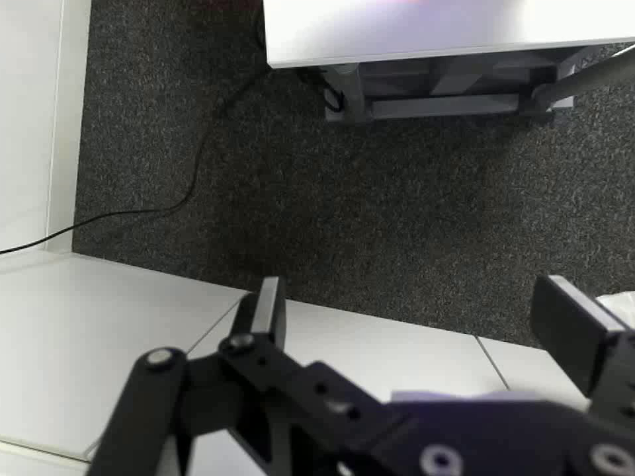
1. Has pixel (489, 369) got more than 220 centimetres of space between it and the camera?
No
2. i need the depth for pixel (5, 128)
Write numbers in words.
One hundred eight centimetres
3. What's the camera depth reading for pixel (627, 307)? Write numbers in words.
One hundred twenty-two centimetres
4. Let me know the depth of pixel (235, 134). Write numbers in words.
One hundred thirty centimetres
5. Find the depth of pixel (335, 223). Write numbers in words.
One hundred thirty centimetres
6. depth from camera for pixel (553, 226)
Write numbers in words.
One hundred twenty-three centimetres
